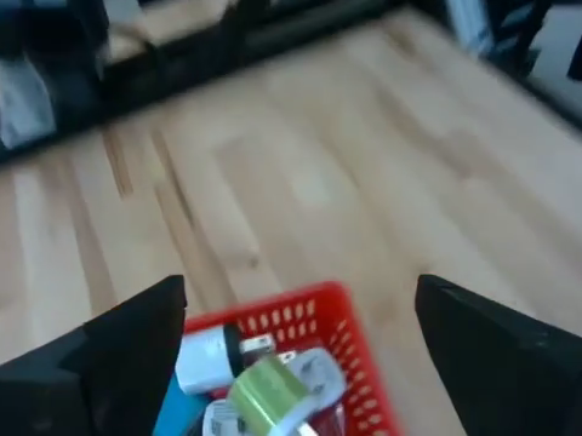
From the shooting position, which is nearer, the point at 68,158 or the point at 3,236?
the point at 3,236

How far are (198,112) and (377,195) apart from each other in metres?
0.186

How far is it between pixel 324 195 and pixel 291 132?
73 mm

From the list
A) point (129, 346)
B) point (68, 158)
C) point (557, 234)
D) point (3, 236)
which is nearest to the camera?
point (129, 346)

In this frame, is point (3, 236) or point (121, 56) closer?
point (3, 236)

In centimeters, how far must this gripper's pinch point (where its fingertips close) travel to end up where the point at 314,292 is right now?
10.3

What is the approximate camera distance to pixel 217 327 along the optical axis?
0.200 m

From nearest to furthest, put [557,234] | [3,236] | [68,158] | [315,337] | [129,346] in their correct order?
1. [129,346]
2. [315,337]
3. [557,234]
4. [3,236]
5. [68,158]

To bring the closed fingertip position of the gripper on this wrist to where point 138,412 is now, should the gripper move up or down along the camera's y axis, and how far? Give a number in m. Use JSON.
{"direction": "down", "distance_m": 0.018}

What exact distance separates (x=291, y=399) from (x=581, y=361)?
13.5cm

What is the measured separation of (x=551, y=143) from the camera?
0.324m

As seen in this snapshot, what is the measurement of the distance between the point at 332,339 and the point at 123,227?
7.51 inches

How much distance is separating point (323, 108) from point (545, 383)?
0.321 m

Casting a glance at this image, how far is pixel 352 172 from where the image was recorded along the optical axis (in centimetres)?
32.0

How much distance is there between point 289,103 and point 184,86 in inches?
4.21

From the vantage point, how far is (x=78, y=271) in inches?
11.31

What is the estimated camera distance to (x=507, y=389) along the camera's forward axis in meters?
0.074

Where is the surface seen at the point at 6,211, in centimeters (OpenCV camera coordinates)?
(-24.4, -0.6, 32.0)

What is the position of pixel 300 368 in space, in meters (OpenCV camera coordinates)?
(0.004, 0.077, 0.200)

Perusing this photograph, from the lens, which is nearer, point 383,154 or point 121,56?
point 383,154

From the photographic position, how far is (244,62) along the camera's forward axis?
1.298ft

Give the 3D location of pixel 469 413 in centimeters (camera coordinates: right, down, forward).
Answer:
(3.8, 4.2, 8.6)

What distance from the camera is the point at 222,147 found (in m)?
0.344

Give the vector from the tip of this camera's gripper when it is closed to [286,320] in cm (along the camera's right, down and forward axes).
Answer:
(-0.6, 3.7, 10.9)

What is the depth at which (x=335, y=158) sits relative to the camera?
1.082 feet

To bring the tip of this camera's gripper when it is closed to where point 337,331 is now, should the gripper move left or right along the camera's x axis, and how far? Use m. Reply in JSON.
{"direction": "right", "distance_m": 0.021}

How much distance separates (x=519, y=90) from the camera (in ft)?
1.172
